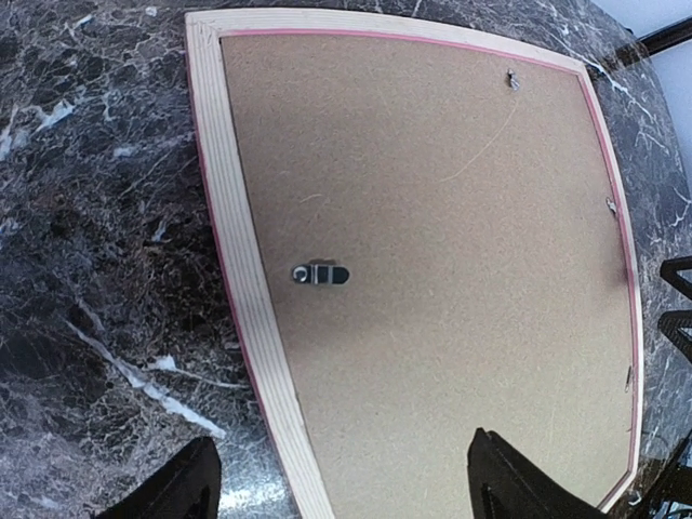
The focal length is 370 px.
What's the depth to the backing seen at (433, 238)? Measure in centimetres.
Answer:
~18.3 centimeters
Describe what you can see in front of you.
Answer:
A brown panel with a pale wooden border, like the back of a picture frame, lies on a dark marbled surface with white veins. A small metal piece sits on the panel towards the left, with a few smaller metal bits near the far and right edges. Black gripper fingers show at the bottom of the view, and other dark parts are at the right edge.
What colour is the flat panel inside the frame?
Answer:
Brown
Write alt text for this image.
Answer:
A wood-edged brown panel lies on dark veined marble below a robot gripper's black fingers.
